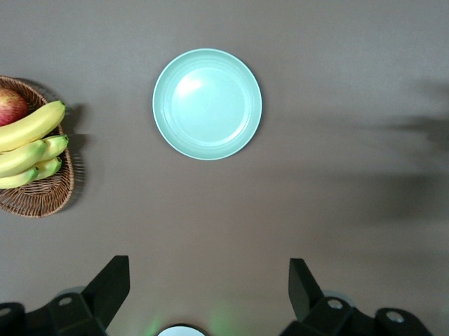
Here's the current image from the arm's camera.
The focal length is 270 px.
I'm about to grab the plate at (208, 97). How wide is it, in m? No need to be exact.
Roughly 0.20 metres.
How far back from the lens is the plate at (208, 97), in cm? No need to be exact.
Approximately 51 centimetres.
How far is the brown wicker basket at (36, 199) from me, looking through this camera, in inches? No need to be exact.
The camera is 22 inches from the brown wicker basket at (36, 199).
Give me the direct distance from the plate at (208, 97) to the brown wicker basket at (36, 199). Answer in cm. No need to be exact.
That's roughly 42 centimetres.
